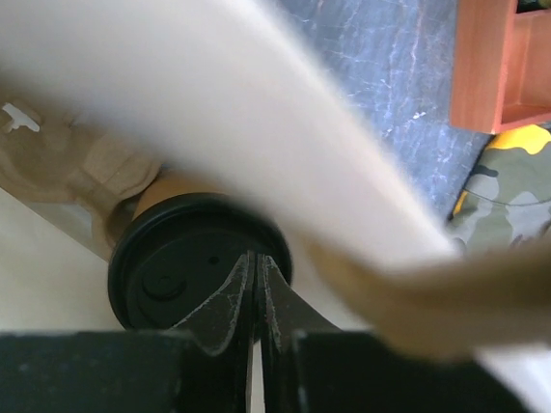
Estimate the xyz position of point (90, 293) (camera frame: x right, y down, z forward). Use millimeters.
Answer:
(-142, 67, 281)

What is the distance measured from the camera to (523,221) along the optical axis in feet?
1.319

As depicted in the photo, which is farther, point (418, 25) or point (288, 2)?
point (418, 25)

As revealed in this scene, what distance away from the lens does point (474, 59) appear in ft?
1.056

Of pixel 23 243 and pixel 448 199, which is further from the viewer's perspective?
pixel 448 199

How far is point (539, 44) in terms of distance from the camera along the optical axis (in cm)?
35.6

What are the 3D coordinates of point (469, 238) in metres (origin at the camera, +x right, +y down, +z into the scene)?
(0.198, 0.033, 0.391)

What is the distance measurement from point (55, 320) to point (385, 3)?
13.88 inches

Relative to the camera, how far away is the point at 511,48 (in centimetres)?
35.9

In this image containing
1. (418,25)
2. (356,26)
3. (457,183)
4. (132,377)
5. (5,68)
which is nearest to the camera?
(132,377)

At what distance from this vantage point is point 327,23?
284 mm

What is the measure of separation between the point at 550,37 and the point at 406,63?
14.1 centimetres

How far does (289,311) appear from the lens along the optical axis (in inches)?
3.58

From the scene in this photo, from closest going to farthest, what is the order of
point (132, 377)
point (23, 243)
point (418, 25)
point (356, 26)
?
point (132, 377)
point (23, 243)
point (356, 26)
point (418, 25)

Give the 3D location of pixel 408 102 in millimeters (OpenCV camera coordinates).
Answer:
(117, -91, 337)

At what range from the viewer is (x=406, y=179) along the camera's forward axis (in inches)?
14.49

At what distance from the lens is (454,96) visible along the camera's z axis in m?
0.349

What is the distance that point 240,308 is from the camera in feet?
0.310

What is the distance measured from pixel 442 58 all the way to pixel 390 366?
36.2cm

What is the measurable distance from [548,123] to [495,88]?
11.5cm

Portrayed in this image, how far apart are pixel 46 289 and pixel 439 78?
0.367m

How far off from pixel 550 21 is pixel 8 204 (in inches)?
18.17
